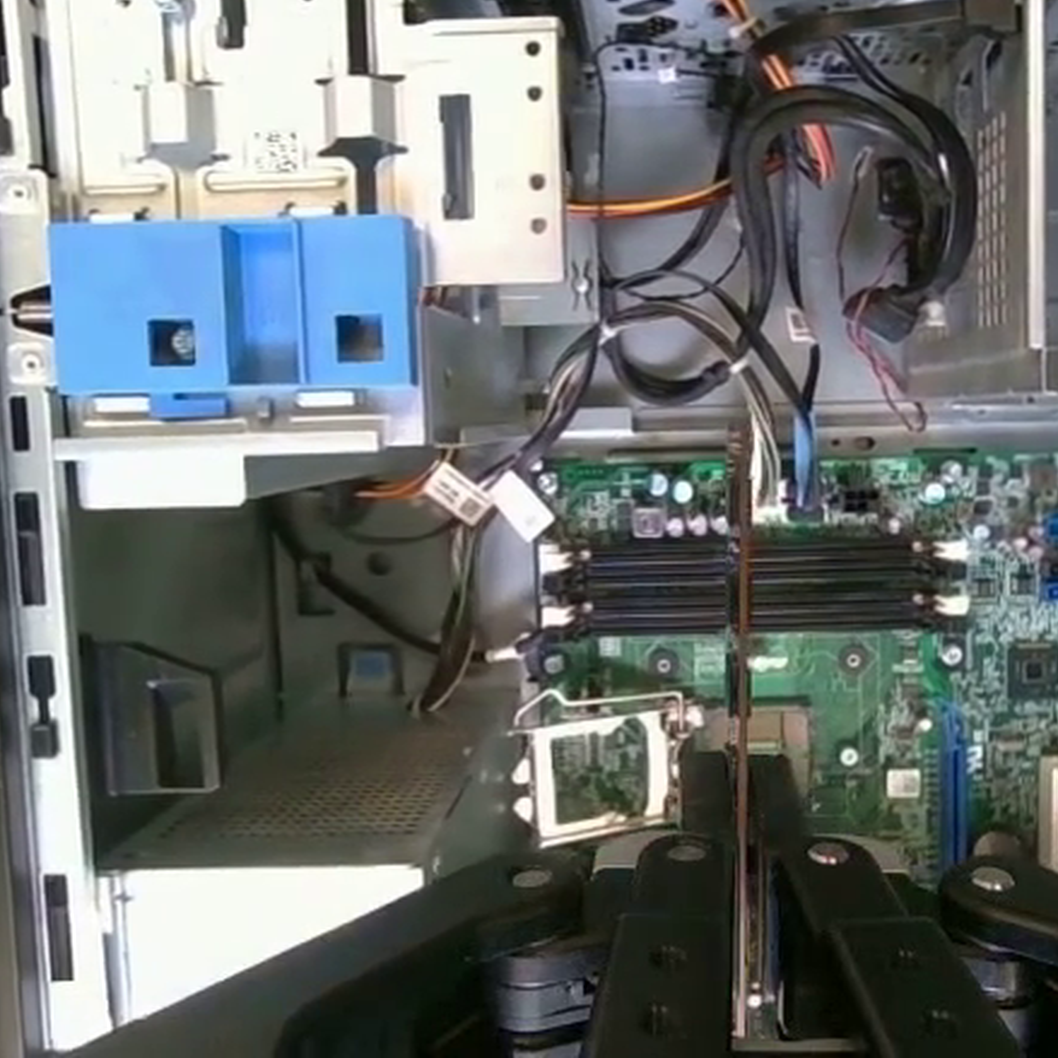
Since the motherboard @ (960, 601) won't move, the blue drive bracket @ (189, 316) must go to the right in the image to meet it.
toward the motherboard @ (960, 601), the camera-relative depth direction for the blue drive bracket: farther
The way the blue drive bracket must go, vertically in the frame, to land at the motherboard @ (960, 601) is down.
